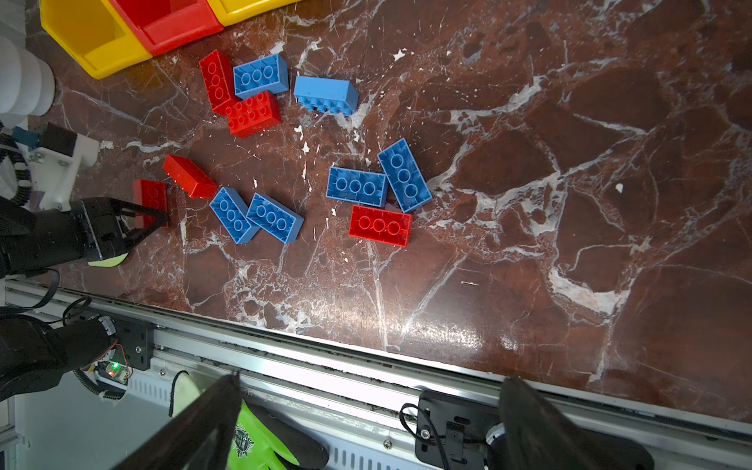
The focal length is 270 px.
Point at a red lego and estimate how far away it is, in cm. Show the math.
Position in the image: (374, 224)
Endpoints: (351, 220), (410, 231)
Size in the image = √((410 − 351)² + (231 − 220)²) = 60 px
Real size ≈ 6.4 cm
Depth = focal length × real size ÷ size in the image = 270 × 6.4 ÷ 60 = 28.8 cm
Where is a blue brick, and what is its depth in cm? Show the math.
Position in the image: (408, 185)
Endpoints: (390, 146), (418, 206)
Size in the image = √((418 − 390)² + (206 − 146)²) = 66 px
Real size ≈ 6.5 cm
Depth = focal length × real size ÷ size in the image = 270 × 6.5 ÷ 66 = 26.6 cm
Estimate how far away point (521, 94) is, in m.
0.253
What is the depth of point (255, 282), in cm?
35.4
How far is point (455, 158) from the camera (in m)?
0.274
